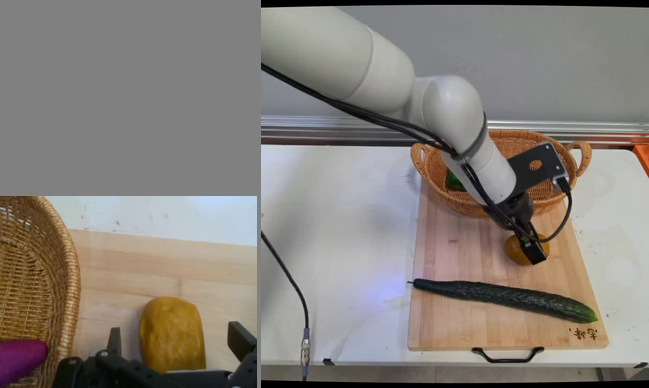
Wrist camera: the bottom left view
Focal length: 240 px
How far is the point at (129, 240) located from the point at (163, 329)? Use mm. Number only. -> 121
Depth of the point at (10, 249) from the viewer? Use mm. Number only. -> 272
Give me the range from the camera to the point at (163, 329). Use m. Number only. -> 0.204
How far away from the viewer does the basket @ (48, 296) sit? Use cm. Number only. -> 25.6
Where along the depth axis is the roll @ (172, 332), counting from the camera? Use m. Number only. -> 0.202
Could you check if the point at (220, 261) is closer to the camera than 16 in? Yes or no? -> yes
